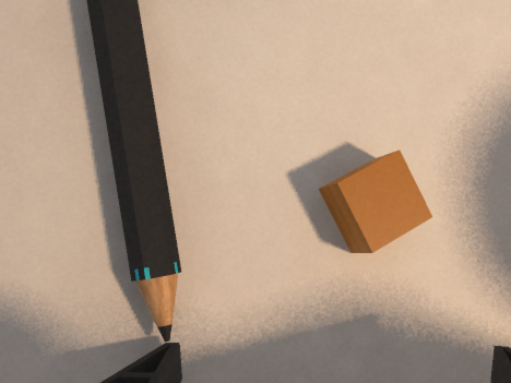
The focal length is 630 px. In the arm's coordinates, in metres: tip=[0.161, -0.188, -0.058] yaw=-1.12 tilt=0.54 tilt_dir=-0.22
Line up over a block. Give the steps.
Block: at (376, 203)
Going straight down, the gripper lands at: (313, 351)
Offset right in the picture ~ 0.010 m
Offset up in the picture ~ 0.034 m
Picture right, in the arm's axes = (cos(yaw), sin(yaw)) = (cos(-1.12), sin(-1.12)) = (0.436, -0.900)
Picture up, in the arm's axes = (-sin(yaw), cos(yaw)) = (0.900, 0.436)
Move = offset right * picture right + offset up * picture up = 0.010 * (0.436, -0.900) + 0.034 * (0.900, 0.436) = (0.035, 0.006) m
New position = tip + move = (0.161, -0.188) + (0.035, 0.006) = (0.196, -0.182) m
Distance to move = sqrt(0.035**2 + 0.006**2) = 0.036 m
Lined up before the move (within 0.02 m)? 0.036 >= 0.02, so no
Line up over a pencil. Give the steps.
Pencil: at (137, 155)
Going straight down, the gripper lands at: (313, 351)
Offset right in the picture ~ -0.040 m
Offset up in the picture ~ 0.042 m
Picture right, in the arm's axes = (cos(yaw), sin(yaw)) = (cos(-1.12), sin(-1.12)) = (0.436, -0.900)
Picture up, in the arm's axes = (-sin(yaw), cos(yaw)) = (0.900, 0.436)
Move = offset right * picture right + offset up * picture up = -0.040 * (0.436, -0.900) + 0.042 * (0.900, 0.436) = (0.020, 0.054) m
New position = tip + move = (0.161, -0.188) + (0.020, 0.054) = (0.181, -0.134) m
Distance to move = sqrt(0.020**2 + 0.054**2) = 0.058 m
Lined up before the move (within 0.02 m)? 0.058 >= 0.02, so no
